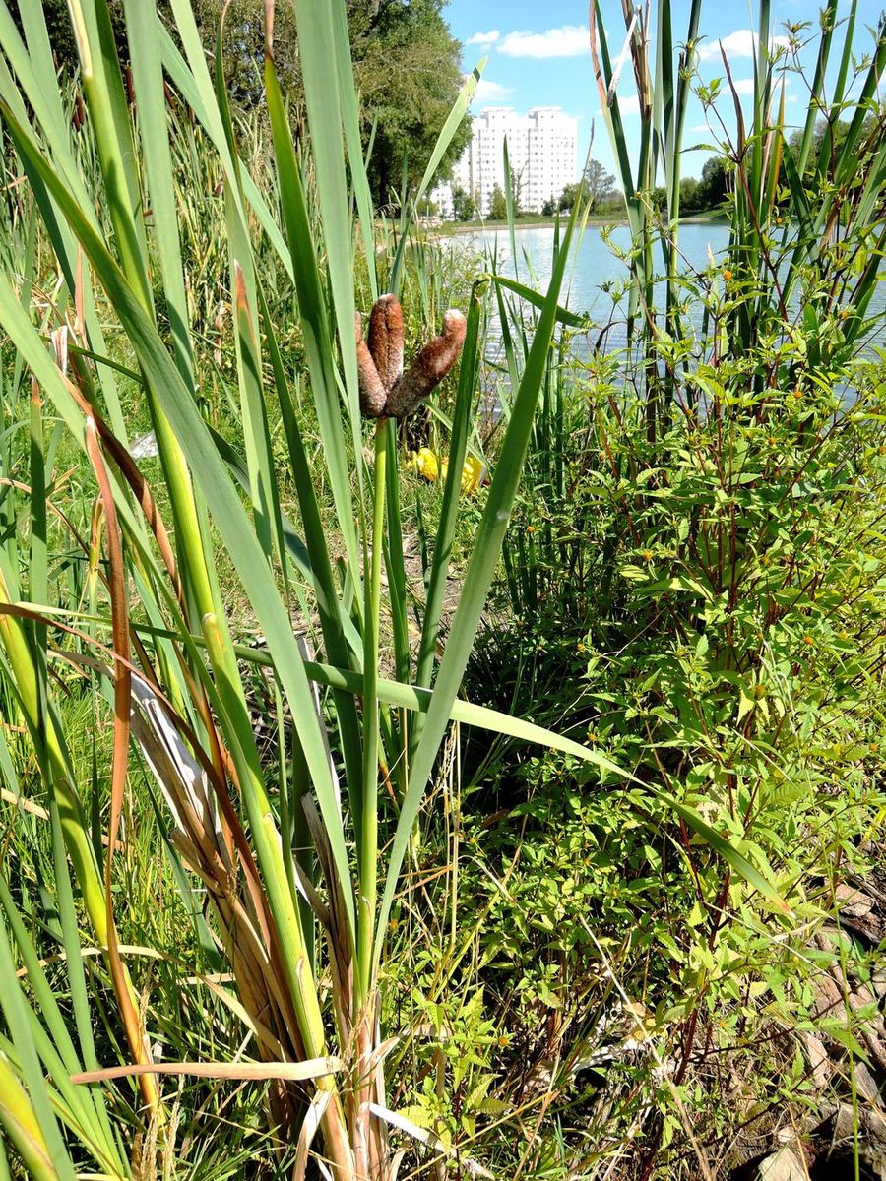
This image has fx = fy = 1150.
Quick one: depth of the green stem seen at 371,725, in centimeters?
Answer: That's 140.7 cm.
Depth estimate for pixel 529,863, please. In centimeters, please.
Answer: Around 204.6 cm.
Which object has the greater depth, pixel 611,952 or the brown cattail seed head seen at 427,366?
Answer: Pixel 611,952 is further away.
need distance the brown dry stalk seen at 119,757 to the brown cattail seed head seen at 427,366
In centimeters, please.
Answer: Around 59.7 cm, point to point.
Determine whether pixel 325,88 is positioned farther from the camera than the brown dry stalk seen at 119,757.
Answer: No.
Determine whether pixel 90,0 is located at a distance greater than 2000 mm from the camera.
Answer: No.
